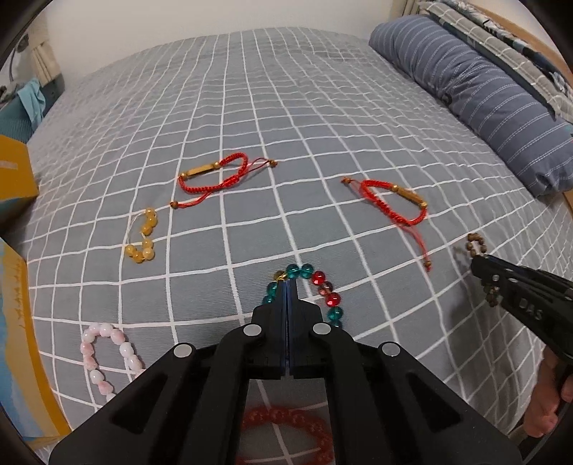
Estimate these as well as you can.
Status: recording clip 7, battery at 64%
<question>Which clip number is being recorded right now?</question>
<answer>Clip 7</answer>
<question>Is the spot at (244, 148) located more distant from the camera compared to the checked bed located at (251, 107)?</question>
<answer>No</answer>
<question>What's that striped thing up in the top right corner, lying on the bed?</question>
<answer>It looks like a blue-grey pillow.</answer>
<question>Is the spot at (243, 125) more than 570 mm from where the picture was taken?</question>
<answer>No</answer>
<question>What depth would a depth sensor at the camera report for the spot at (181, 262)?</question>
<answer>~153 mm</answer>
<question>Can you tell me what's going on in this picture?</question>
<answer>Several beaded and red cord bracelets are spread out on a grey bed cover, with a black gripper reaching in and a person's hand at the right edge.</answer>
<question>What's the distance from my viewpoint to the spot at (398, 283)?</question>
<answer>~151 mm</answer>
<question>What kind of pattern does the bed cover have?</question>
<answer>It has pale, wavy lines crossing to form a checked pattern on grey.</answer>
